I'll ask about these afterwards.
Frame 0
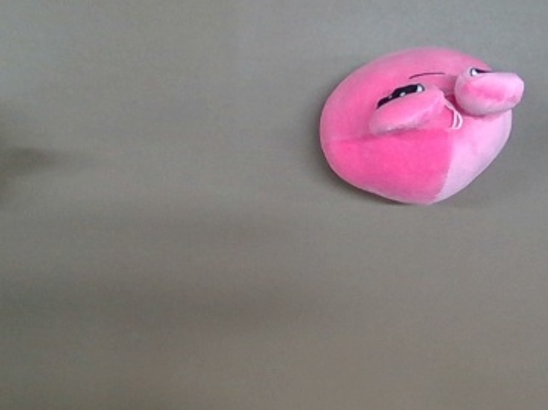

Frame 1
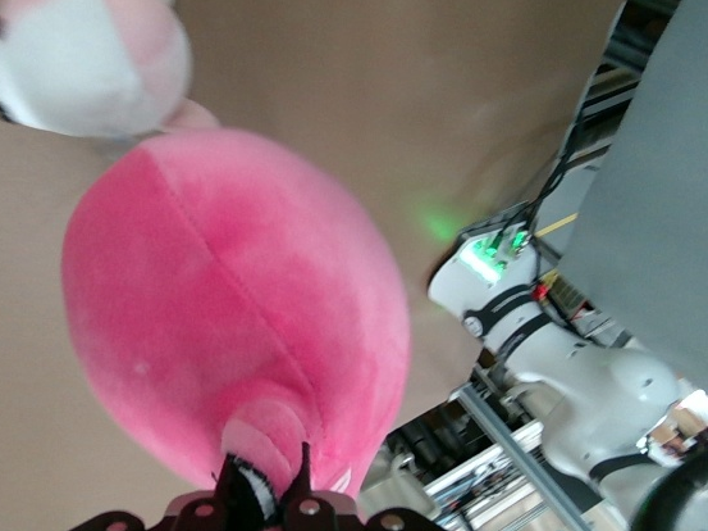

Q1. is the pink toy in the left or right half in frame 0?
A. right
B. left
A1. A

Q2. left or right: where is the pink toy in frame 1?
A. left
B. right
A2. A

